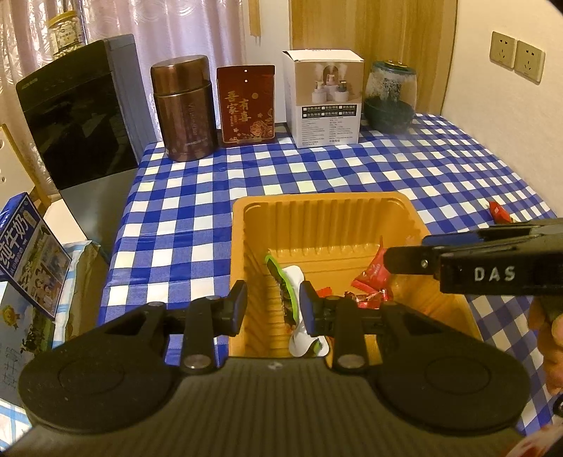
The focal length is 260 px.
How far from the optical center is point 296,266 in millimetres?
301

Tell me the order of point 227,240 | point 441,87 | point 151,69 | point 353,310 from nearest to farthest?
point 353,310
point 227,240
point 151,69
point 441,87

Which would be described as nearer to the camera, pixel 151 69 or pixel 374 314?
pixel 374 314

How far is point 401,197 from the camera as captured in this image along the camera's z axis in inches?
11.86

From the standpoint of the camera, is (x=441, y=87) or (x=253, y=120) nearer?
(x=253, y=120)

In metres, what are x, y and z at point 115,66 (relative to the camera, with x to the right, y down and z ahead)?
(-0.402, -0.397, 0.489)

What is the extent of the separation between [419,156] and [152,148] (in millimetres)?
584

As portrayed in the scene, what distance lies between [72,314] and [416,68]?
3.862 feet

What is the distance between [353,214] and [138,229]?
0.984 ft

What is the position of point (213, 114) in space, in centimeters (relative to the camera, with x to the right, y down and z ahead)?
(-11.8, -21.2, 47.5)

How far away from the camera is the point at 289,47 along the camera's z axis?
486 millimetres

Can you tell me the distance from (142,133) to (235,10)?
863 mm

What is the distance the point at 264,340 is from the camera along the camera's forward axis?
225 millimetres

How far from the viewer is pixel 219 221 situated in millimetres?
363

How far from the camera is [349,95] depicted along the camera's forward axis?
1.447 feet

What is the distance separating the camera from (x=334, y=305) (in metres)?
0.10

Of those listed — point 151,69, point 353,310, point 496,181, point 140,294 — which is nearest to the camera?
point 353,310

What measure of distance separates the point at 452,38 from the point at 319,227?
0.74 m

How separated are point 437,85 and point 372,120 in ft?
1.04

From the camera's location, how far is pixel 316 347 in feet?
0.72

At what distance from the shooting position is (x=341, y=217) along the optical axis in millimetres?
309

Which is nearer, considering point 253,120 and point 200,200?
point 200,200

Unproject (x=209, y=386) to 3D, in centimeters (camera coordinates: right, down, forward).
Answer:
(-1.5, 3.8, 5.1)
